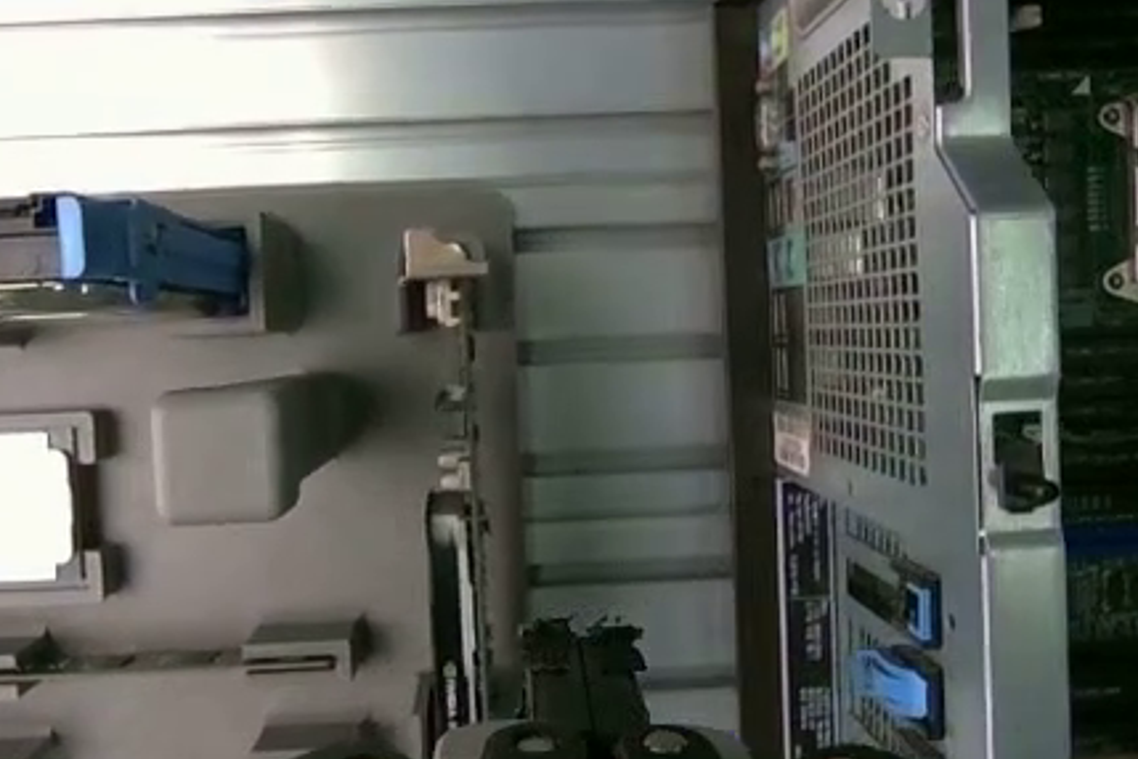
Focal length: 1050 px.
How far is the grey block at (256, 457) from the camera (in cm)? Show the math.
Physical size ≈ 3.0 cm
Edge pixels: (252, 383), (260, 521)
Size in the image = √((260 - 252)² + (521 - 383)²) = 138 px
Distance from the camera = focal length × physical size / size in the image = 1050 × 3.0 / 138 = 22.8 cm
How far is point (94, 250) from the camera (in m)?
0.207
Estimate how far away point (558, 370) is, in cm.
37.2
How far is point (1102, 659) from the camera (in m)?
0.358
